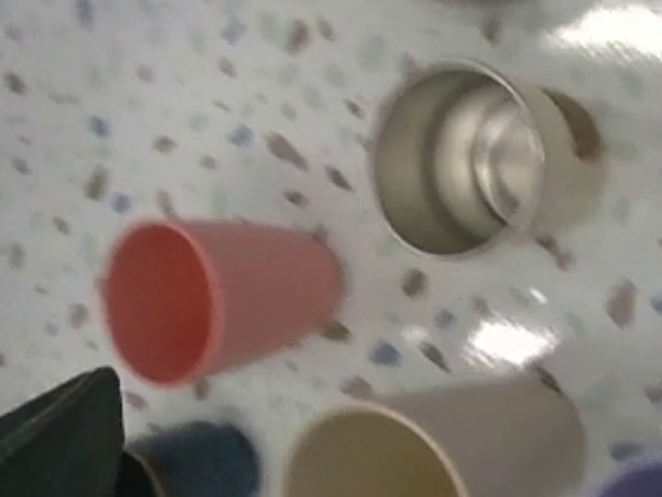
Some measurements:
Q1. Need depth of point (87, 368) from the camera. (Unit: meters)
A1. Around 0.635 m.

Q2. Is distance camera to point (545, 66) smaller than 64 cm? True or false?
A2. True.

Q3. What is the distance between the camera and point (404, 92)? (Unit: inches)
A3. Around 14.8 in.

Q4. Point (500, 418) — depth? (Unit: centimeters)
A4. Around 36.7 cm.

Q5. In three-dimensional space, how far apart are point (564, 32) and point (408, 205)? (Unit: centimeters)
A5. Around 10.7 cm.

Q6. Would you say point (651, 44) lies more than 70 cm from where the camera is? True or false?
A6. False.

